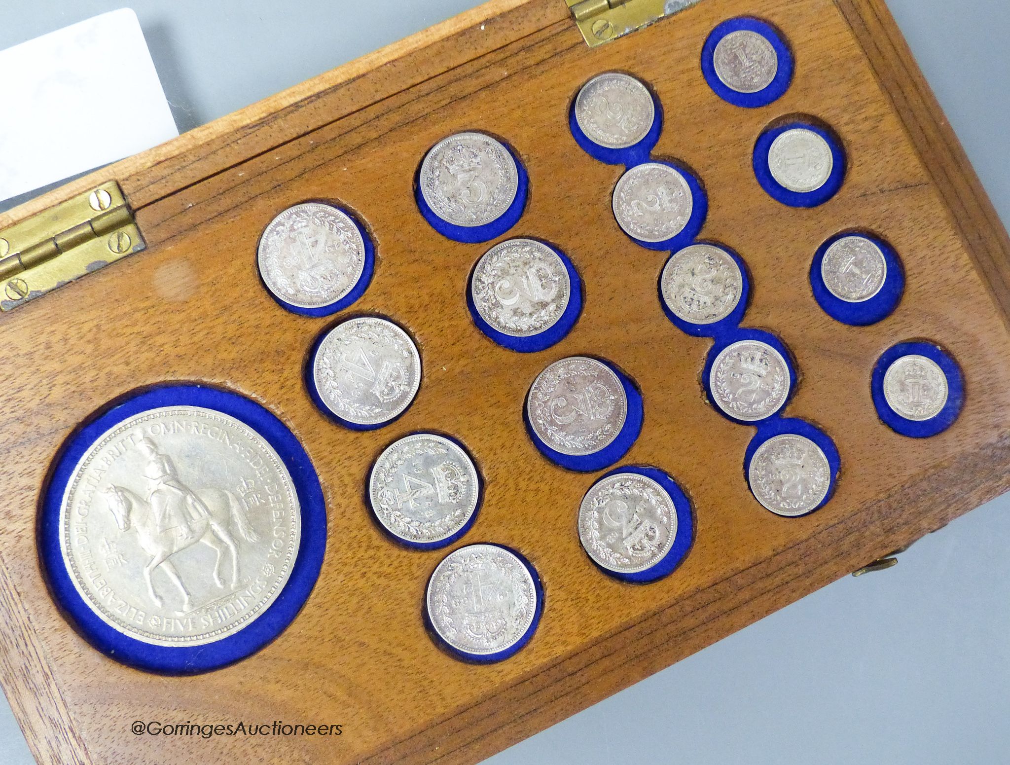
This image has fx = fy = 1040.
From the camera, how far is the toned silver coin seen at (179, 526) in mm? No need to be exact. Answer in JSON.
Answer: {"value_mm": 161}
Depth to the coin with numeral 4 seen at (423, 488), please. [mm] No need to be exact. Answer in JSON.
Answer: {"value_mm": 167}
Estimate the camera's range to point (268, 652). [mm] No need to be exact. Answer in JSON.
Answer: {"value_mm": 166}
